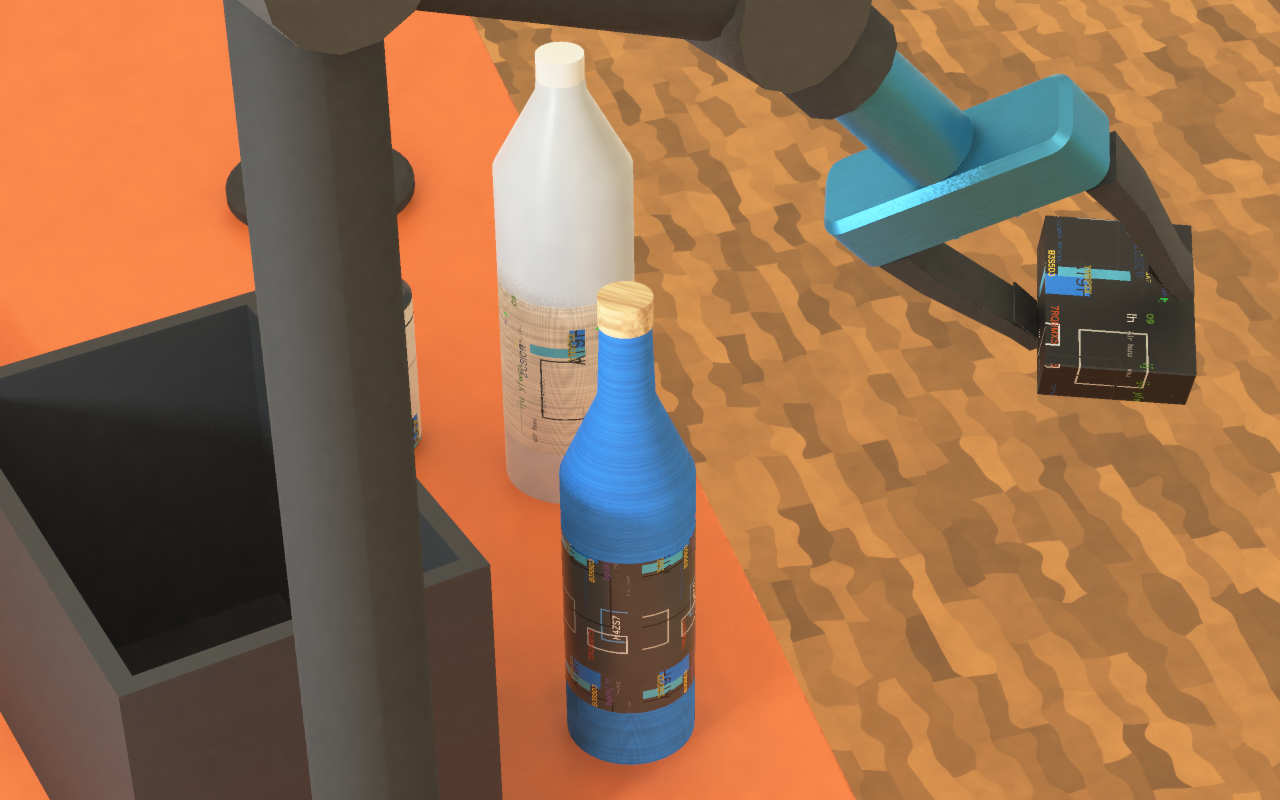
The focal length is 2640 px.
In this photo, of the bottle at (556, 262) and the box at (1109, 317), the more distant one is the bottle.
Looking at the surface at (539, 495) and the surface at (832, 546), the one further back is the surface at (832, 546).
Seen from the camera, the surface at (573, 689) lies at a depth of 1.5 m.
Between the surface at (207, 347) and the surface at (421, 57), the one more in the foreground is the surface at (207, 347).
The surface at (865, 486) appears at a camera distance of 3.3 m.
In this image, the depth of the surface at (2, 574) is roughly 1.4 m.
